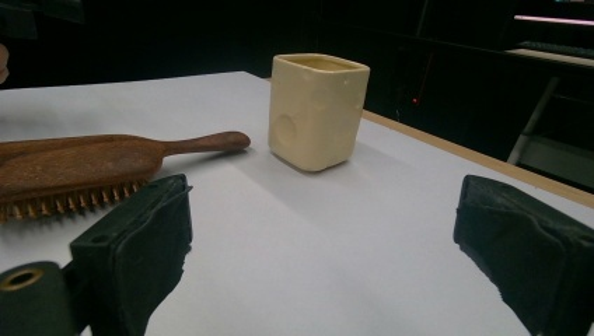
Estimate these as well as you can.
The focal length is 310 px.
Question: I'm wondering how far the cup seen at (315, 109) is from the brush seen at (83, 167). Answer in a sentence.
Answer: The cup seen at (315, 109) lies at a distance from the brush seen at (83, 167) of about 0.196 m.

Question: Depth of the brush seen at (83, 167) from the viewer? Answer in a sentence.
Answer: The brush seen at (83, 167) is at a depth of 0.228 m.

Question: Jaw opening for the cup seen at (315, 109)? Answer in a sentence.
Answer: To fit around the cup seen at (315, 109), the fingers should spread 0.097 m.

